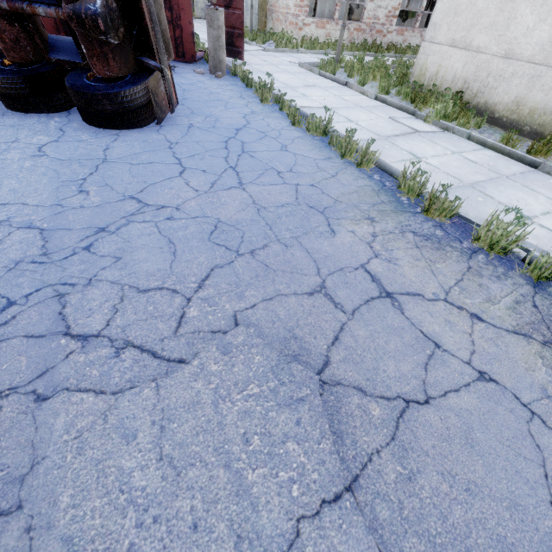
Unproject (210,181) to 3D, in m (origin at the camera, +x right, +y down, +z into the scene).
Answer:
(-0.88, -1.26, 3.69)

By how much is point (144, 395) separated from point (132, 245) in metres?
1.55

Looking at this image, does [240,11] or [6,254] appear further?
[240,11]

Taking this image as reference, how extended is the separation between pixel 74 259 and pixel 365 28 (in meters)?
21.2

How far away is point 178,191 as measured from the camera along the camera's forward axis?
3430 mm

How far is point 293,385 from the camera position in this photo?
175 cm

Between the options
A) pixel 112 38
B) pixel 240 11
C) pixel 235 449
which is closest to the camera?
pixel 235 449

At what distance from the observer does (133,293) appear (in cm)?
227

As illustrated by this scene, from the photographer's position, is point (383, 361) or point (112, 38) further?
point (112, 38)

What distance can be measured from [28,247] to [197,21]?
25.0 m

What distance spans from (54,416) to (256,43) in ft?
55.8

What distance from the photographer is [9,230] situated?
2658 mm

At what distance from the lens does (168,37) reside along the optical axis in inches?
185

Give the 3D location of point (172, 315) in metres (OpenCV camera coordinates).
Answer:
(-0.81, 0.31, 2.15)

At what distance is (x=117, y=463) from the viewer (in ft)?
4.71

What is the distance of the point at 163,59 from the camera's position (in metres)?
4.22

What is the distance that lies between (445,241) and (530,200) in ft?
7.38

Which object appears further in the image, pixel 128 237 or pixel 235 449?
pixel 128 237

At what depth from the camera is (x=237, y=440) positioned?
1.54m

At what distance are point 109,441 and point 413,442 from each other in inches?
69.1

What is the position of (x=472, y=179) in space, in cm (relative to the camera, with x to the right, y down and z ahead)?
(321, -157, 452)

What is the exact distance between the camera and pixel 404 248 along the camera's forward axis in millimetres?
3033

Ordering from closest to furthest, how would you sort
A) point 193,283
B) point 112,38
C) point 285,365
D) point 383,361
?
point 285,365 → point 383,361 → point 193,283 → point 112,38
